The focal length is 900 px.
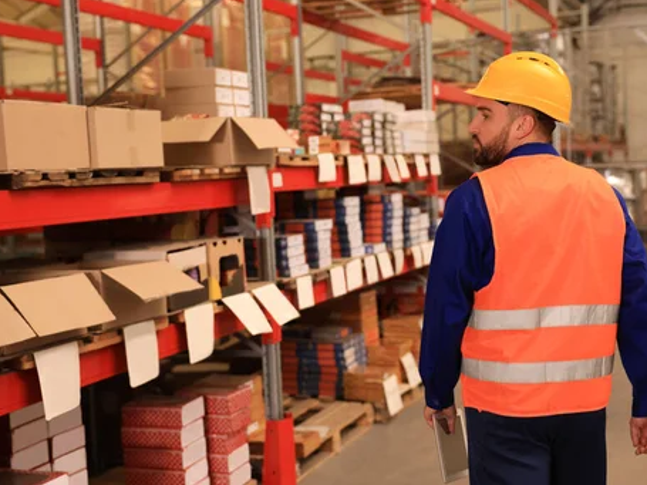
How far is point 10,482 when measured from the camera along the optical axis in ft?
11.6

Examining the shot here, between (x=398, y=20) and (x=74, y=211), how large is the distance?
12761mm

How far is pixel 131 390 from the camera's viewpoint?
566 centimetres

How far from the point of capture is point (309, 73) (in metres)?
12.9

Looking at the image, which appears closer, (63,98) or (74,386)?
(74,386)

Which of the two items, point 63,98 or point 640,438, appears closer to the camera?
point 640,438

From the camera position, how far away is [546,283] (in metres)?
2.80

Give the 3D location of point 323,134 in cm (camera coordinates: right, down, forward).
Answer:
(0, -75, 620)

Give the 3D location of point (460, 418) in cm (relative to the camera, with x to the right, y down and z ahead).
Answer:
(52, 67, 342)

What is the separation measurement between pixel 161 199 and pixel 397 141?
324 cm

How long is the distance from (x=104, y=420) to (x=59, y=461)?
154 cm

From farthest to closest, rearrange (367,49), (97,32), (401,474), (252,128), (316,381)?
1. (367,49)
2. (97,32)
3. (316,381)
4. (401,474)
5. (252,128)

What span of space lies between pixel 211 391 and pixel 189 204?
1.09 meters

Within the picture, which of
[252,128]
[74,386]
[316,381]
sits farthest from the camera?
[316,381]

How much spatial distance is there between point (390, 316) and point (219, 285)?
385cm

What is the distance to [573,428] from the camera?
2852mm

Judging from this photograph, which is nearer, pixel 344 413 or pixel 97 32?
pixel 344 413

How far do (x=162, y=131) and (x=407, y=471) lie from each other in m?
2.56

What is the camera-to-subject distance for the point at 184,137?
173 inches

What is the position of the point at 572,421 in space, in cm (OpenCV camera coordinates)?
(79, 57, 284)

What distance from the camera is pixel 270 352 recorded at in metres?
4.95

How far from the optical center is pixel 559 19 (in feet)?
55.0

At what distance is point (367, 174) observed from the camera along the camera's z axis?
6331 mm
